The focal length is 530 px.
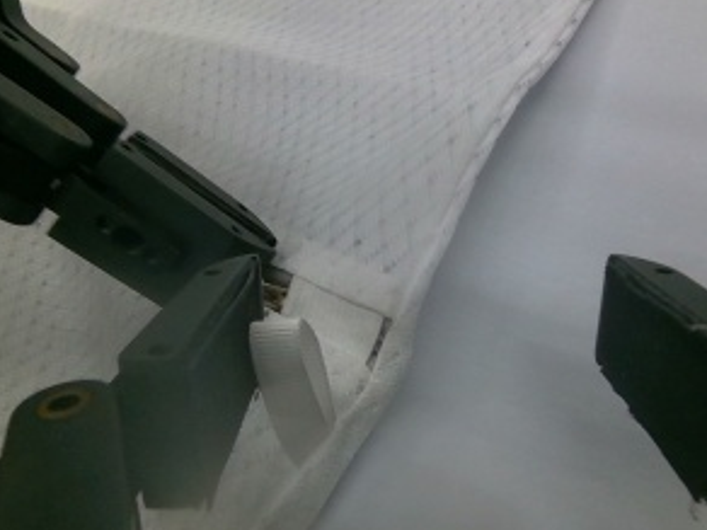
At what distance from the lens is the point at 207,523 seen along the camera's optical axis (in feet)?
0.458

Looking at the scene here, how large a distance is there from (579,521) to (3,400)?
17.0 centimetres

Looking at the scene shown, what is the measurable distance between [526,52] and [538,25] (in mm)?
13

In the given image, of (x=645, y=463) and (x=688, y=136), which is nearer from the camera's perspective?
(x=645, y=463)

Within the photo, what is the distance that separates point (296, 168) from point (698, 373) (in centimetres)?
13.3

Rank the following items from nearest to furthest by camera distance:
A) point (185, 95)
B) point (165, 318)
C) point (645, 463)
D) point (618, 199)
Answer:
point (165, 318)
point (645, 463)
point (618, 199)
point (185, 95)

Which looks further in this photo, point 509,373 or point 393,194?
point 393,194

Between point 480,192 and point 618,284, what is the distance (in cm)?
7.6

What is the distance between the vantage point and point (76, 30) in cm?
23.4

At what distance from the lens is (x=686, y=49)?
161 millimetres

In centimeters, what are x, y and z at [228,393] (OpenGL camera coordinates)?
(-1.9, -1.9, -8.1)

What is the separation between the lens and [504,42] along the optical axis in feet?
0.583

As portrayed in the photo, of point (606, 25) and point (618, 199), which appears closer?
point (618, 199)

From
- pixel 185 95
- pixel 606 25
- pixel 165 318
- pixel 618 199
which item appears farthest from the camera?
pixel 185 95

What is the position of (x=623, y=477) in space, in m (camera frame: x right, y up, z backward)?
(0.064, -0.051, -0.121)

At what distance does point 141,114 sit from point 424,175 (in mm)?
114

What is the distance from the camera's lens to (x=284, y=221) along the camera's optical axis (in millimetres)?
170

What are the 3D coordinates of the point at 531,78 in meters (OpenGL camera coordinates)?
(0.058, 0.061, -0.167)

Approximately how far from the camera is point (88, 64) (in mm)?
222

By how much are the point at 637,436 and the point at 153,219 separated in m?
0.131

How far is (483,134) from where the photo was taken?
0.531 ft

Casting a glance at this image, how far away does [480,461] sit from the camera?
0.428 ft

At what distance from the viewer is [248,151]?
0.183 meters
